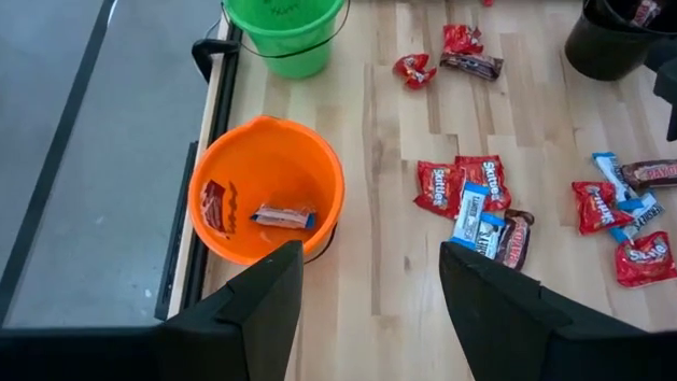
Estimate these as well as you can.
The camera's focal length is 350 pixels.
hey which is further back, the orange pail near x=267, y=191 or pixel x=80, y=294
(A) the orange pail near x=267, y=191 (B) pixel x=80, y=294
(B) pixel x=80, y=294
Can you tell me whether pixel x=517, y=256 or pixel x=199, y=29 is closer to the camera?
(A) pixel x=517, y=256 (B) pixel x=199, y=29
(A) pixel x=517, y=256
How far would I have to move to get from pixel x=80, y=294 to the orange pail near x=267, y=191 in a straight line?
(A) 1.28 m (B) 0.70 m
(A) 1.28 m
camera to pixel x=42, y=158 distance pls
(A) 2.94 m (B) 1.54 m
(B) 1.54 m
What's the difference between how far pixel x=13, y=58 is and how far pixel x=55, y=256 is from the camera?
(A) 0.21 m (B) 0.35 m (C) 0.61 m
(B) 0.35 m
Compute the depth of pixel x=614, y=48 in camera coordinates.
(A) 0.69 m (B) 0.49 m (C) 0.98 m (D) 0.35 m
(B) 0.49 m
Determine the distance from pixel x=614, y=48 to pixel x=199, y=29.
(A) 1.77 m (B) 2.89 m
(A) 1.77 m
